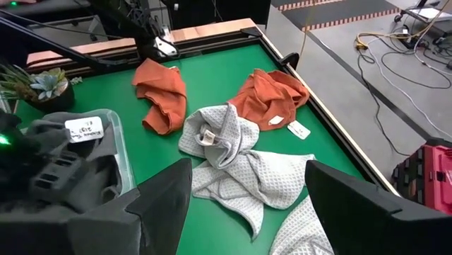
Quick one: is the gripper right or left of the white tag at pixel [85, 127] in the frame?
Answer:
right
In the wrist camera image, does the light grey waffle-weave towel at pixel [300, 239] need to be moved right or left to be at the white tag?
Answer:
left
quick one: in the image, would the light grey waffle-weave towel at pixel [300, 239] go down or up to get to the white tag?
Answer:
up
